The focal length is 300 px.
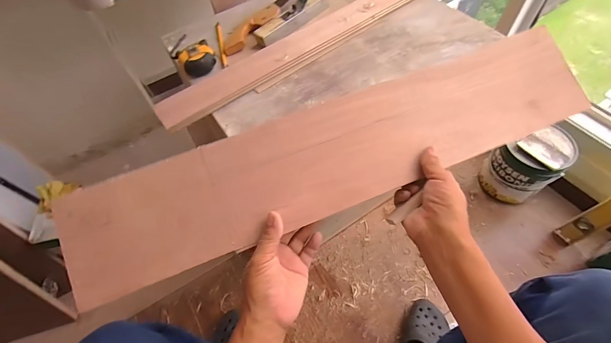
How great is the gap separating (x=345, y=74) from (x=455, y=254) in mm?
407

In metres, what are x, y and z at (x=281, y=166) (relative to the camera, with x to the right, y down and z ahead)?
(-0.033, -0.006, 0.419)

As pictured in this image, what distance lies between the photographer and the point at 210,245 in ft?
1.289

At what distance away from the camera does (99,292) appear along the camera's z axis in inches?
14.88

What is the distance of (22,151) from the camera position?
1.017m

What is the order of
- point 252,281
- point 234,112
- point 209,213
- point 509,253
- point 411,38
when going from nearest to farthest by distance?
point 252,281 < point 209,213 < point 234,112 < point 411,38 < point 509,253

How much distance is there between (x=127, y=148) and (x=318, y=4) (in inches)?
34.91

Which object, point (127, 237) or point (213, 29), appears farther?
point (213, 29)

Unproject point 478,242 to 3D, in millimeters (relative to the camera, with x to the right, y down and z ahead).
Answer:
(515, 210, 905)

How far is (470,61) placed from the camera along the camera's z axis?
470mm

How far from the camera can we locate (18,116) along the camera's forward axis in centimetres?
110.4

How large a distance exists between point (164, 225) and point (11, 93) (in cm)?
120.0

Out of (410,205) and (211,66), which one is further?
(211,66)

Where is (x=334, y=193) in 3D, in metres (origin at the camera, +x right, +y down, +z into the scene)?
(0.041, 0.031, 0.422)

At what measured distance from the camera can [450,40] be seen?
2.130ft

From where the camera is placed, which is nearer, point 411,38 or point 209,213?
point 209,213

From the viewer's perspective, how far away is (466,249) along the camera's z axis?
0.351 metres

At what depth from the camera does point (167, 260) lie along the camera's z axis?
385mm

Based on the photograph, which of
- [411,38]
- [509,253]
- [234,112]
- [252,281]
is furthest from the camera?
[509,253]

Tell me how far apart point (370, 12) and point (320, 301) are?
2.457 ft

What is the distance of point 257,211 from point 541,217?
0.953m

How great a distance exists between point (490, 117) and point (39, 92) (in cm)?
151.2

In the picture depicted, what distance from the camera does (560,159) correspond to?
30.87 inches
